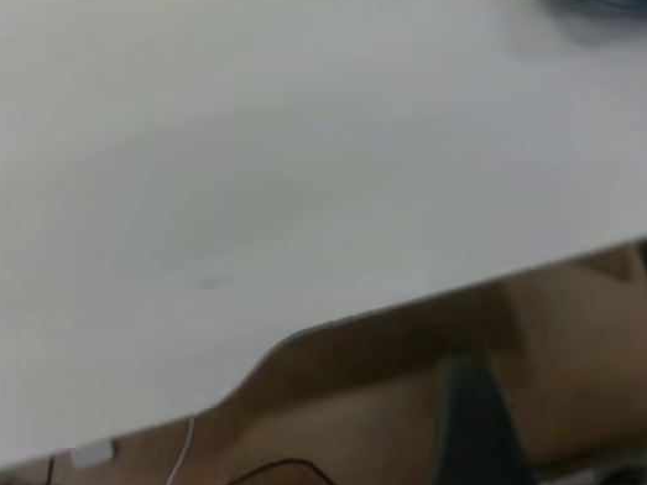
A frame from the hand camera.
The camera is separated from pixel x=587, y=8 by thirty-nine centimetres.
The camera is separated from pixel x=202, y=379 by thirty-seven centimetres.
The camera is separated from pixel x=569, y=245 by thirty-eight centimetres.
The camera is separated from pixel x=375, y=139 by thirty-eight centimetres.
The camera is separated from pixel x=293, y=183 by thirty-seven centimetres.
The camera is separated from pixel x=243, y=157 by thirty-seven centimetres.
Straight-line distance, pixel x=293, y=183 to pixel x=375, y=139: five centimetres.
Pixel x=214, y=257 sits thirty-seven centimetres from the camera.
